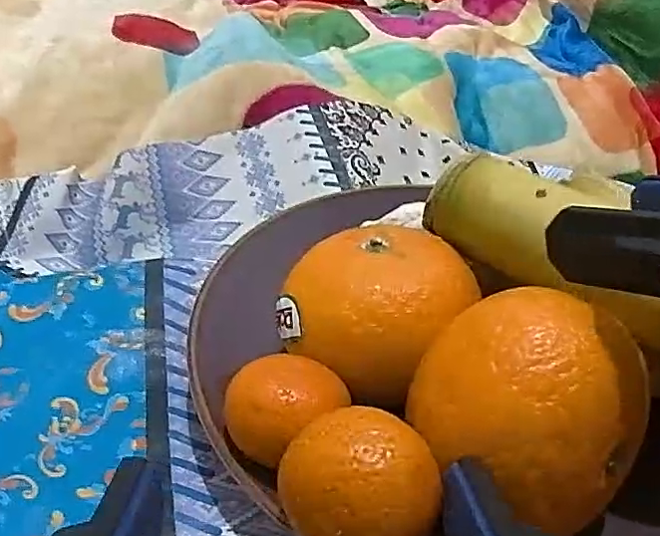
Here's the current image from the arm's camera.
Tell me: the spot at (211, 20) or the spot at (237, 336), which is nearer the camera?
=> The spot at (237, 336)
Give a pixel on the dark plate, and its distance along the optical axis in millimetres.
=> (209, 361), 184 millimetres
What's the depth of the small orange at (359, 485) in this frame in millimetres?
=> 119 millimetres
